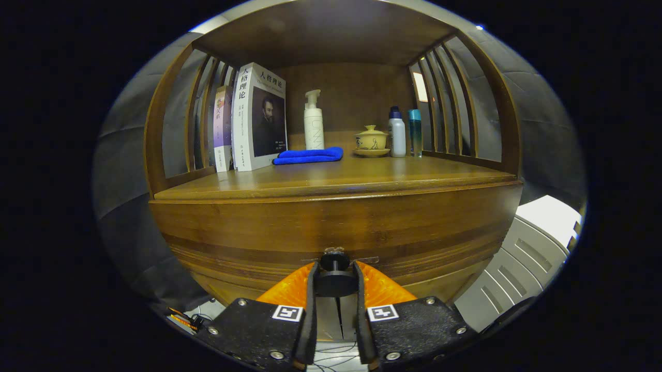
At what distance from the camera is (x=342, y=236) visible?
0.475 feet

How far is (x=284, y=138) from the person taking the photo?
39.1 cm

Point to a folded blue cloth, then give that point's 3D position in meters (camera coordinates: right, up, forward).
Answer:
(309, 155), at (-0.053, 0.084, 0.326)

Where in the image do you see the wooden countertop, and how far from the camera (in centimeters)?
[335,179], 16.3 centimeters

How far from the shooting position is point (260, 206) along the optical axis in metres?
0.137

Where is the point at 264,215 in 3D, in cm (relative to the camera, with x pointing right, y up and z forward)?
(-6.3, -2.3, 13.9)

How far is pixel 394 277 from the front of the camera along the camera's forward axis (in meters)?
0.160

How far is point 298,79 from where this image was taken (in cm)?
38.7

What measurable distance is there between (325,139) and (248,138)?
24.7 centimetres

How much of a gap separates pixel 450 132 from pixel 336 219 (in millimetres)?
347

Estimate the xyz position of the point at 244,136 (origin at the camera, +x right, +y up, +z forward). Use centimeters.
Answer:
(-16.3, 11.6, 25.5)

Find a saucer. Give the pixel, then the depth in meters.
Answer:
[372, 153], 0.350 meters

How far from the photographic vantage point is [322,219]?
140mm

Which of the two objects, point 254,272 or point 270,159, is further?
point 270,159

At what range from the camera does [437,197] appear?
136 mm

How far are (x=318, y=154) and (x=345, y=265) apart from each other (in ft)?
0.822

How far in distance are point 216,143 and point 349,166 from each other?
0.293 m

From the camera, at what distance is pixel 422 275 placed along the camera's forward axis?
161 mm

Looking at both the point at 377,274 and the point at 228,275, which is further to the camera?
the point at 228,275

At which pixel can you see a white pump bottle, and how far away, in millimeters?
[313,121], 343 millimeters

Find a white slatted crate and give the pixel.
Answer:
(528, 253)

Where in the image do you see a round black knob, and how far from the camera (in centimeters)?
(335, 274), 11.4 centimeters

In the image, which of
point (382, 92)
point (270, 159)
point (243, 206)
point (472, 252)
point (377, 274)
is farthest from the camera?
point (382, 92)
